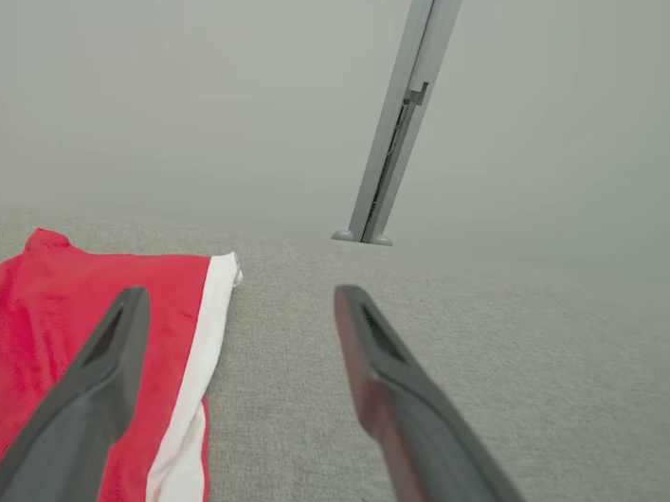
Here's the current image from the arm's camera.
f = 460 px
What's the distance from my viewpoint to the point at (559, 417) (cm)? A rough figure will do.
30cm
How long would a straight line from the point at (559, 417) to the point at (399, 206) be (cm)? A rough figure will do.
60cm
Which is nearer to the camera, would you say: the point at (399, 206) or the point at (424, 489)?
The point at (424, 489)
